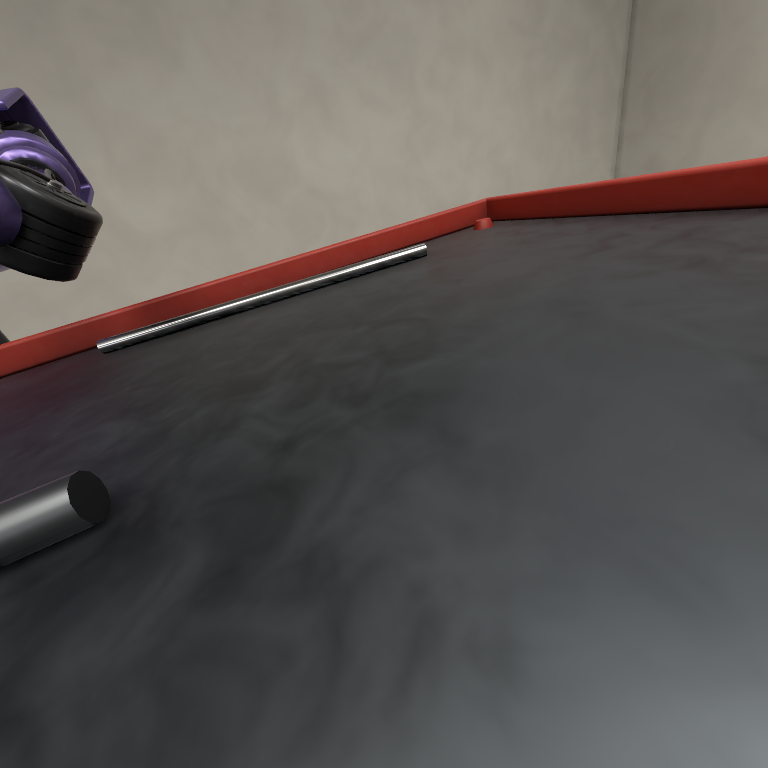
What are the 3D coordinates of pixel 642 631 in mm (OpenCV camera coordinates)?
(82, 79, 102)

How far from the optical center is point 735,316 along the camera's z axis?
238 millimetres

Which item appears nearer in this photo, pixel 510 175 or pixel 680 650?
pixel 680 650

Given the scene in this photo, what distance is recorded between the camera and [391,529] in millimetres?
155

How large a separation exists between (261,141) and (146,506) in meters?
2.514

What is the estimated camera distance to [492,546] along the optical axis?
13.6 centimetres

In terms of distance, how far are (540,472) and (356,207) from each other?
2625mm

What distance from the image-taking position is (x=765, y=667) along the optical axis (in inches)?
3.55

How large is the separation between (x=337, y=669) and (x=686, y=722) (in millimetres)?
101

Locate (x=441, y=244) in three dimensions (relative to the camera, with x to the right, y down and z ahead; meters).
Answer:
(0.141, -0.342, 0.791)

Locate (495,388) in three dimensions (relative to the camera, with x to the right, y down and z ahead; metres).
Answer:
(0.080, 0.003, 0.232)

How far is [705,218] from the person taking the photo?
0.462m

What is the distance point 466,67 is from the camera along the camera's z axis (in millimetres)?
2300

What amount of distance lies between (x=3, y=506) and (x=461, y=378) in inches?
11.73

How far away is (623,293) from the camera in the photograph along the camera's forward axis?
316 millimetres

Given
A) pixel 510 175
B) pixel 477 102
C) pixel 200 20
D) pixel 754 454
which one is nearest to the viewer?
pixel 754 454

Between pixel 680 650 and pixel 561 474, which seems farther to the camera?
pixel 561 474

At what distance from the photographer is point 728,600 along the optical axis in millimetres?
104

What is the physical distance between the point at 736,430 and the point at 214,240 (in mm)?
2573

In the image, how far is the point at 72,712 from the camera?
12.1cm

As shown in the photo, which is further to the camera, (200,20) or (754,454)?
(200,20)

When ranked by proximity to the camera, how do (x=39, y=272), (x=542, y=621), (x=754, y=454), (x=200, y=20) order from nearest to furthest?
(x=542, y=621), (x=754, y=454), (x=39, y=272), (x=200, y=20)

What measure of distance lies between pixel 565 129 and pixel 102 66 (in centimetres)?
325.4
